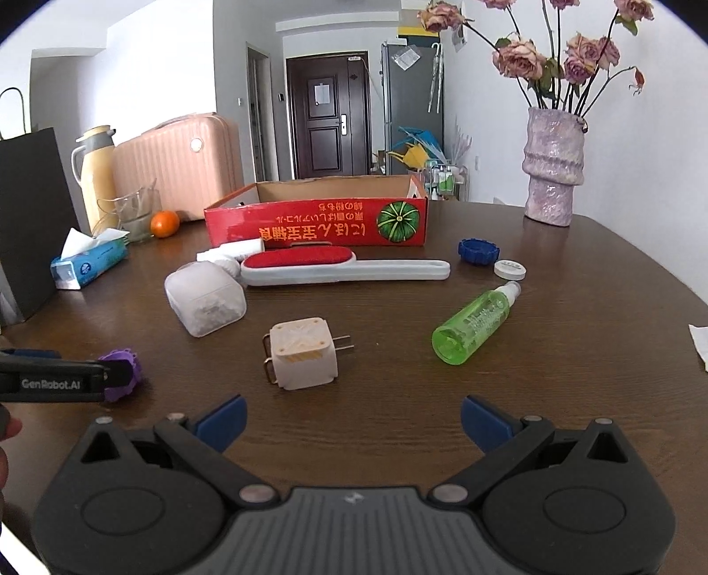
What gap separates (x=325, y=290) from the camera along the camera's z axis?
1.136 ft

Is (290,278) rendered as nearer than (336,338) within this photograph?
No

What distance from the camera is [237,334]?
0.285m

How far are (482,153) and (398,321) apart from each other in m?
1.754

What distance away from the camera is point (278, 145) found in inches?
150.21

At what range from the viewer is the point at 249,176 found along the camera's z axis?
318.9 centimetres

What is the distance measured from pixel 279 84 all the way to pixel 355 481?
487.2 cm

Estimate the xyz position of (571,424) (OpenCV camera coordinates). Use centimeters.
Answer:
(14.6, 7.1, 17.9)

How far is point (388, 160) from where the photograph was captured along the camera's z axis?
2.875m

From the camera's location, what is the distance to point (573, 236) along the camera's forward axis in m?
0.514

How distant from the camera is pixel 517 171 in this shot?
116.3 centimetres

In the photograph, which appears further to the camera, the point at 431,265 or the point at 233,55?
the point at 233,55

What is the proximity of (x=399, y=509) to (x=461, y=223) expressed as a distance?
0.567 meters

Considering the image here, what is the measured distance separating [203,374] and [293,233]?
26.9 cm

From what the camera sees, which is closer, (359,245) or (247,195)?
(359,245)

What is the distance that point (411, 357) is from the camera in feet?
0.823

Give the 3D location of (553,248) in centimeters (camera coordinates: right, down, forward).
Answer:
(31.5, -11.3, 45.0)

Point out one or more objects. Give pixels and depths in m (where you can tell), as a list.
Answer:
- blue cap [478,251]: 0.377 m
- red cardboard box [318,220]: 0.436 m
- crumpled tissue [699,345]
- beige plug cube [302,354]: 0.212 m
- green spray bottle [475,325]: 0.238 m
- white cap [509,269]: 0.363 m
